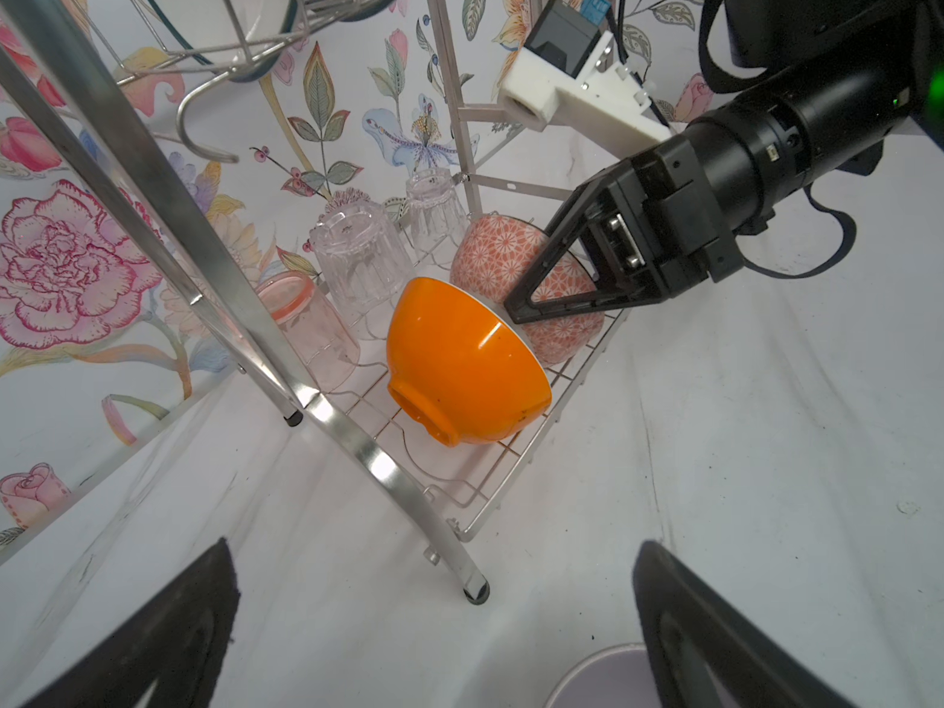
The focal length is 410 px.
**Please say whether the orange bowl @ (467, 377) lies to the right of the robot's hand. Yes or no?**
Yes.

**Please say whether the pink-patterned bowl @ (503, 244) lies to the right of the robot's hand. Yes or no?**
Yes.

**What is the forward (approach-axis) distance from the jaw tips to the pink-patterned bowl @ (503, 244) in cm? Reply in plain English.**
Roughly 18.7 centimetres.

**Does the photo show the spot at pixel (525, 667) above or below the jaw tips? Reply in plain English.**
In the photo, the spot at pixel (525, 667) is below the jaw tips.

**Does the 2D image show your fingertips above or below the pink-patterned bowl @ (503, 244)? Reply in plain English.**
The fingertips appear below the pink-patterned bowl @ (503, 244) in the 2D image.

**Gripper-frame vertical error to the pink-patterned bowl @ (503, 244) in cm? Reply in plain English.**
2.2 centimetres up in the tool frame.

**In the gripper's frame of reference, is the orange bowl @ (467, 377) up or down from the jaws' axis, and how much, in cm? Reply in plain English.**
Move the gripper 2.9 centimetres down.

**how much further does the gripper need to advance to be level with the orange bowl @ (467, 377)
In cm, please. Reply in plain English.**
About 12.5 centimetres, forward only.

